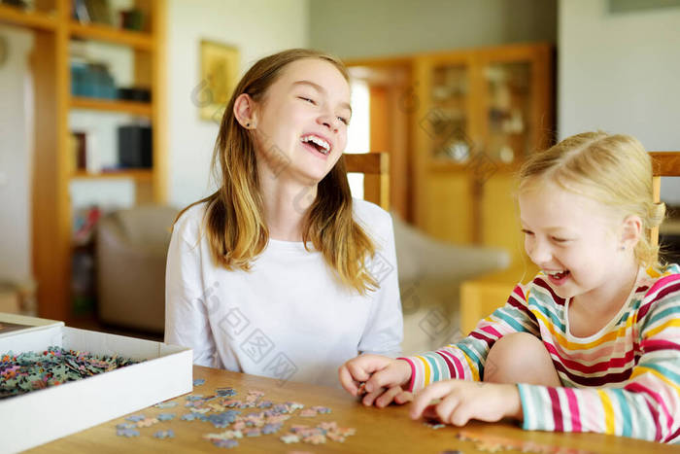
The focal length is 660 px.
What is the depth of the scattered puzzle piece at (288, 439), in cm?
72.8
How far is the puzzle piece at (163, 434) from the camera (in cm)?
74.8
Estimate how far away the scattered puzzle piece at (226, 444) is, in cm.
71.8
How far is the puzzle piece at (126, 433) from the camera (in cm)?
75.8
